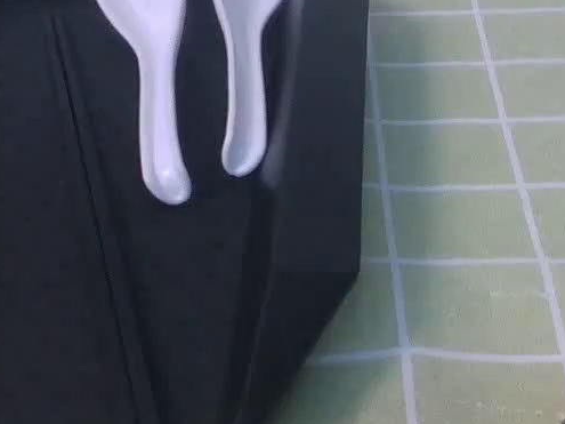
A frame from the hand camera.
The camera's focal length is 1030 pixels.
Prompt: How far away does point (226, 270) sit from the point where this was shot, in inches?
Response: 12.3 in.

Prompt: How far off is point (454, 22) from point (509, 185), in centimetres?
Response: 10.0 cm.

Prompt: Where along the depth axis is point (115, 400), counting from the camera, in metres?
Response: 0.276 m.

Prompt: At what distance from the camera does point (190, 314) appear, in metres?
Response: 0.299 m.

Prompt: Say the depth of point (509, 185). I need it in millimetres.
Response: 343 mm.

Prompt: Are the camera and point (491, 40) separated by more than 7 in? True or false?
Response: True.

